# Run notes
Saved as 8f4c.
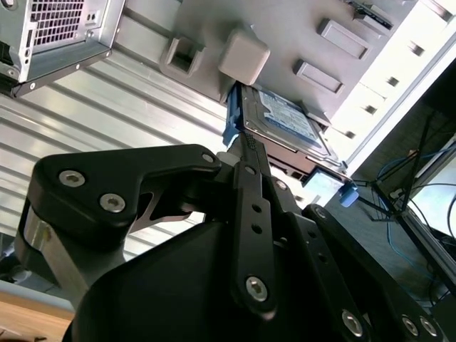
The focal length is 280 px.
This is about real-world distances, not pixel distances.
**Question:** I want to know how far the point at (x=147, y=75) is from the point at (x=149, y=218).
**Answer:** 27.9 cm

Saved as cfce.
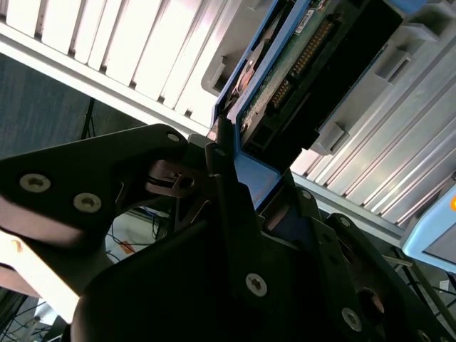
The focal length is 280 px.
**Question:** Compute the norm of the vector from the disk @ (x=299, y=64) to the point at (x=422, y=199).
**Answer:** 45.3 cm

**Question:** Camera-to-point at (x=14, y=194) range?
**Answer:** 6.3 cm

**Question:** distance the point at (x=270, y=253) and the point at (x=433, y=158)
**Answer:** 44.3 cm

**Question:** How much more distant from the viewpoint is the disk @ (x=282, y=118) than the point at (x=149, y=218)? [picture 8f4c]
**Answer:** 16.1 cm

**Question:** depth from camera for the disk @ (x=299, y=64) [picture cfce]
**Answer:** 11.5 cm

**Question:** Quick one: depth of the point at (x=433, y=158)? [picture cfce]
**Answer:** 41.4 cm

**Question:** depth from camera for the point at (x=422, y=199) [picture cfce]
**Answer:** 45.4 cm

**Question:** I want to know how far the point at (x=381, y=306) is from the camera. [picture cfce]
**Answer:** 9.4 cm

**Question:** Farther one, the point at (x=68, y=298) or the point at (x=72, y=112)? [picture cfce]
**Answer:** the point at (x=72, y=112)

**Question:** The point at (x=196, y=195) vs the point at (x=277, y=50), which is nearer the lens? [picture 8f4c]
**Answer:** the point at (x=196, y=195)

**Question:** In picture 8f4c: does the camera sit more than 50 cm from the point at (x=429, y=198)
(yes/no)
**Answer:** yes

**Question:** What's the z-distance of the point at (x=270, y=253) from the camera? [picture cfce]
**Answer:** 8.6 cm

